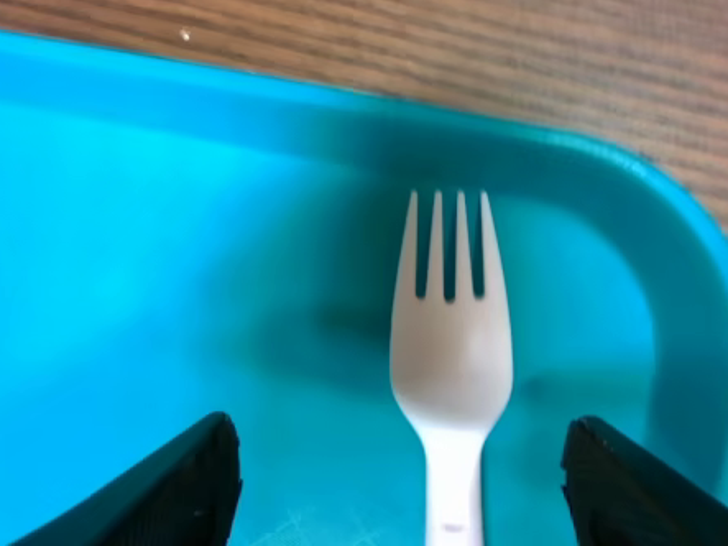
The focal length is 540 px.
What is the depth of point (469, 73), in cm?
12.3
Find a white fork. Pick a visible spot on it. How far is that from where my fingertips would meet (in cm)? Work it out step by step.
Where the fingertips would meet: pixel (399, 443), depth ≈ 9.5 cm
White fork: pixel (451, 334), depth ≈ 11.3 cm
Forward = object depth - fingertip depth = 11.3 - 9.5 = 1.8 cm
Right of the fingertips ≈ 1.1 cm
Down from the fingertips ≈ -1.6 cm
Total distance = sqrt(forward^2 + right^2 + down^2) = sqrt(1.8^2 + 1.1^2 + (-1.6)^2) = 2.6 cm
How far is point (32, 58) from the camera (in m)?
0.127
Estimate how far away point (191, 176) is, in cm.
12.6
